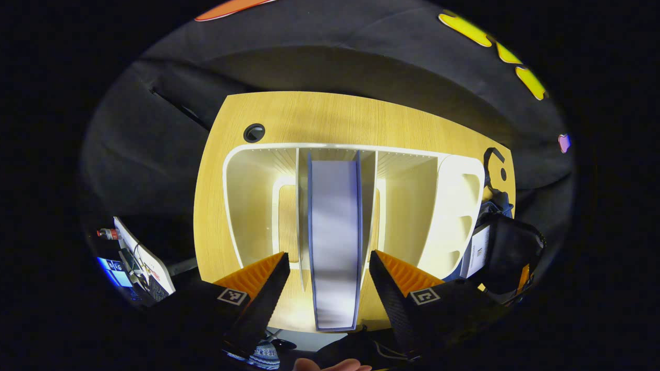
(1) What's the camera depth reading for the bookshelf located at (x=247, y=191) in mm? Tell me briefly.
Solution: 216 mm.
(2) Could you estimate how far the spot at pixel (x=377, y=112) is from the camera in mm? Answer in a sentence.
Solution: I'd say 379 mm.
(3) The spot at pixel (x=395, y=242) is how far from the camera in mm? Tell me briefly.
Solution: Maybe 278 mm.
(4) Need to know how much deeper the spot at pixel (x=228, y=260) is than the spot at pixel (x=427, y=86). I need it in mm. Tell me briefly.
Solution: Looks like 42 mm.
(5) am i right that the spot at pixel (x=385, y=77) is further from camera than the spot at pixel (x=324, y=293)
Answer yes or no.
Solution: yes
